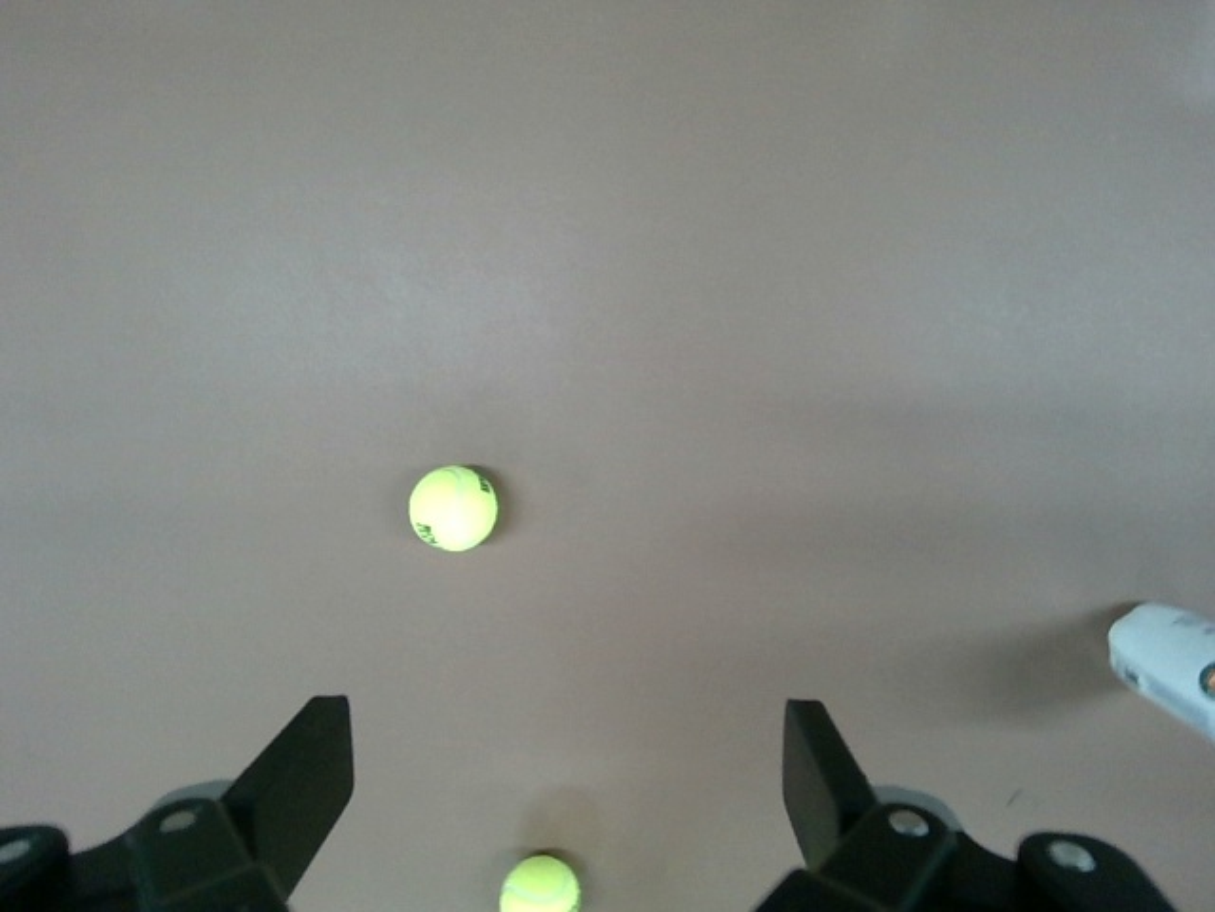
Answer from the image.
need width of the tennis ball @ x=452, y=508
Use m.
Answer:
0.071 metres
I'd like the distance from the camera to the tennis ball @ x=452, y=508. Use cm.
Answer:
57.0 centimetres
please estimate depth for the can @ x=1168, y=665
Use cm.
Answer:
52.9 centimetres
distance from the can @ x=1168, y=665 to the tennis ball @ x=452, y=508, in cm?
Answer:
54.0 centimetres
